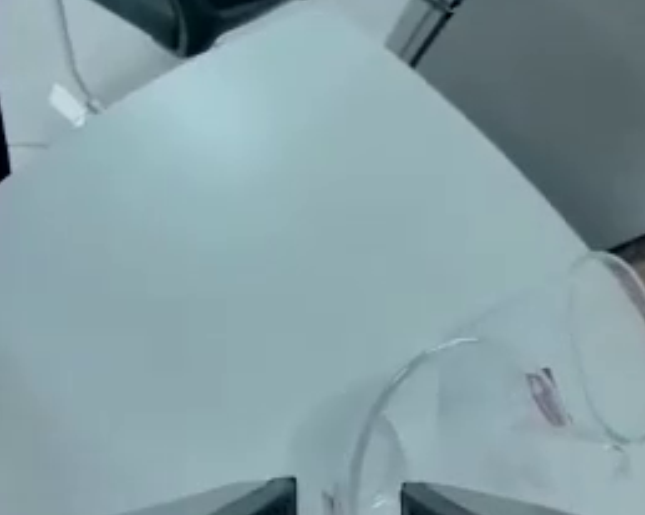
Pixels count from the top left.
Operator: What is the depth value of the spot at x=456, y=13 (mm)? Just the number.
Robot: 491
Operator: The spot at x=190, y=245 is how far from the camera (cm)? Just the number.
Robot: 18.6
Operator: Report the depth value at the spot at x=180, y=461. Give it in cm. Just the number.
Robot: 14.7
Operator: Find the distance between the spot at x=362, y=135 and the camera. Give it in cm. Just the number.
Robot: 25.0
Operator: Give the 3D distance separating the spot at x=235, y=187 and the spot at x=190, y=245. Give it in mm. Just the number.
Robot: 42
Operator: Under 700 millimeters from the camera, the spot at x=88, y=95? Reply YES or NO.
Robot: NO
